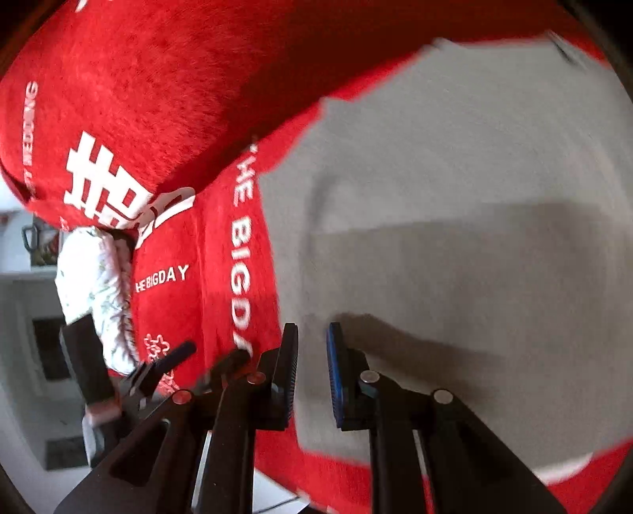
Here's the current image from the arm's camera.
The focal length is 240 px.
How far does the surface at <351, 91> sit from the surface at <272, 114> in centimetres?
7.0 cm
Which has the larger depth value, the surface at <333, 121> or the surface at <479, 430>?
I'd go with the surface at <333, 121>.
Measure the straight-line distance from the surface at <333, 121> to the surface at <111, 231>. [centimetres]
Estimated: 63.2 cm.
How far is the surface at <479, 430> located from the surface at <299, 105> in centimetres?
I get 23.1 cm.
